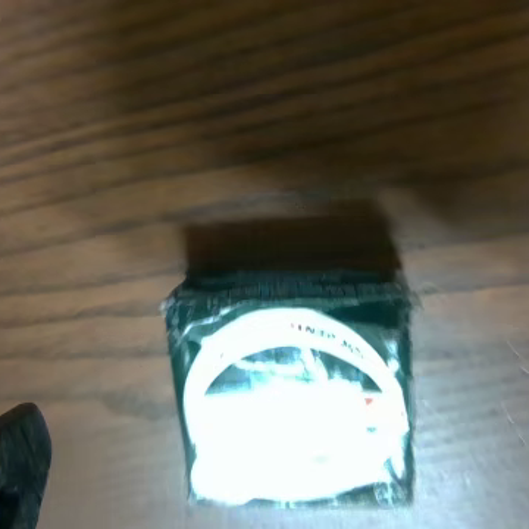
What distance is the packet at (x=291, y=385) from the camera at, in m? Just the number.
0.120
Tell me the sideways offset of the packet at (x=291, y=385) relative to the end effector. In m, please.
0.003 right
